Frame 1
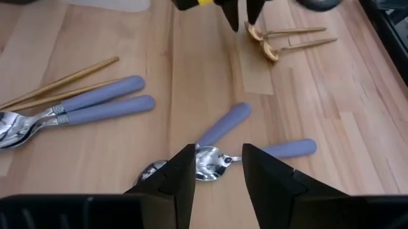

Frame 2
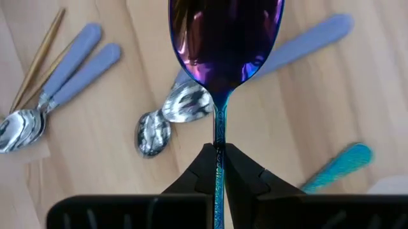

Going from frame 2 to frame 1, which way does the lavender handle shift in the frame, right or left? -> right
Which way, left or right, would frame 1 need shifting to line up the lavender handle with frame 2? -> left
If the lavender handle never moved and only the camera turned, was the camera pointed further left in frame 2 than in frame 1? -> no
